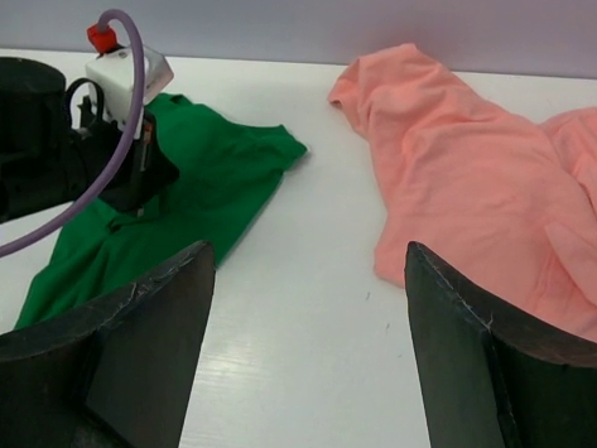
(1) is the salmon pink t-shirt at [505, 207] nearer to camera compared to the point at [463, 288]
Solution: no
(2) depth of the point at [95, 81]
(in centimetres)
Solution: about 40.9 centimetres
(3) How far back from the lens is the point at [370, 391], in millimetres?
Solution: about 478 millimetres
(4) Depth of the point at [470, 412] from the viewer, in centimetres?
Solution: about 8.1 centimetres
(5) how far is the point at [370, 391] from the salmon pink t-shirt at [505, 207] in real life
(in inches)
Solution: about 9.3 inches
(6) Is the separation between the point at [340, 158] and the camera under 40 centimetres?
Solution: no
